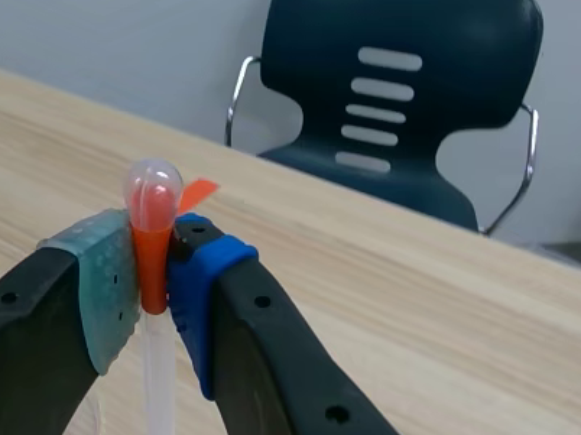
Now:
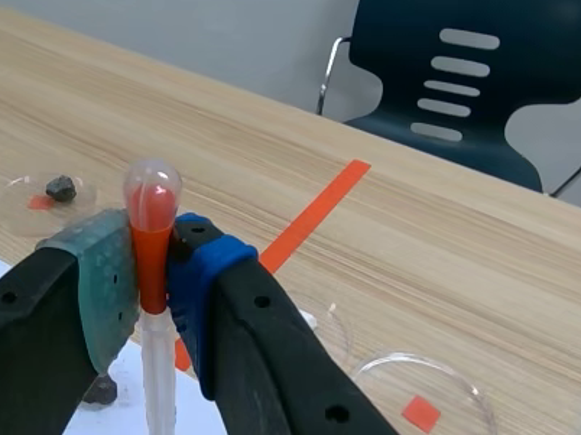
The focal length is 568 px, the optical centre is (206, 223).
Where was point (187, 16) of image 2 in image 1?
[82, 35]
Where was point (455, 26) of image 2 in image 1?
[374, 45]
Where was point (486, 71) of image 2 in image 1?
[410, 94]
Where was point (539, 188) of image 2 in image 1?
[475, 224]
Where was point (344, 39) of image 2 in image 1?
[254, 59]
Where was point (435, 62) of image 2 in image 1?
[355, 85]
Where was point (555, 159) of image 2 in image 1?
[489, 193]
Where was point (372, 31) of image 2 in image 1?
[283, 50]
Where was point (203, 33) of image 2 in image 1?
[101, 55]
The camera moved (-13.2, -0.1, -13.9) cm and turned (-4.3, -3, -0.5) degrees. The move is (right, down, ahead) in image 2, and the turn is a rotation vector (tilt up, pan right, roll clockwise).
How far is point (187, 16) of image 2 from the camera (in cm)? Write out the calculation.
Match in image 1: (82, 35)
Lens distortion: small
With the camera's turn undone = (82, 35) rotated by (4.3, 3, 0.5) degrees = (112, -12)
Disparity in x = 112 - 187 = -75 px
Pixels from centre = 112 - 206 = -94 px
Depth = (focal length * move right - pixels from centre * move ahead) / disparity = (568 * (-13.2) - (-94) * (-13.9)) / (-75) = (-7497.6 - 1306.6) / (-75) = -8804.2 / (-75) = 117.4 cm
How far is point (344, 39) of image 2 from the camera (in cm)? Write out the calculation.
Match in image 1: (254, 59)
Lens distortion: small
With the camera's turn undone = (254, 59) rotated by (4.3, 3, 0.5) degrees = (287, 11)
Disparity in x = 287 - 344 = -57 px
Pixels from centre = 287 - 206 = 81 px
Depth = (focal length * move right - pixels from centre * move ahead) / disparity = (568 * (-13.2) - 81 * (-13.9)) / (-57) = (-7497.6 - (-1125.9)) / (-57) = -6371.7 / (-57) = 111.8 cm
